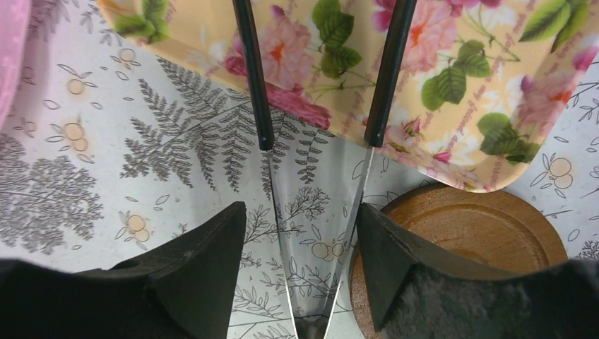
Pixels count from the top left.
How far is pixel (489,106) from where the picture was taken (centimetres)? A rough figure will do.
15 cm
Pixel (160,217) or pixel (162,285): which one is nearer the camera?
pixel (162,285)
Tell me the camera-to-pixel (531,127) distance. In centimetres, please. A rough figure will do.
14 cm
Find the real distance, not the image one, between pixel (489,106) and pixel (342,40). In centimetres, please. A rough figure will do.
8 cm
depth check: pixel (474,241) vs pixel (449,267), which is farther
pixel (474,241)
